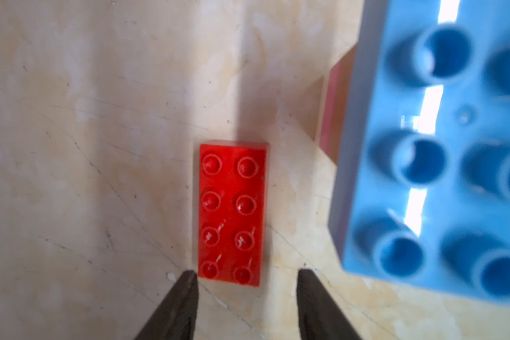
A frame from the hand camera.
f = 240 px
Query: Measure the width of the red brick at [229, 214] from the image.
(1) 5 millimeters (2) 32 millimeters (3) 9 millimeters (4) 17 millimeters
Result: (2)
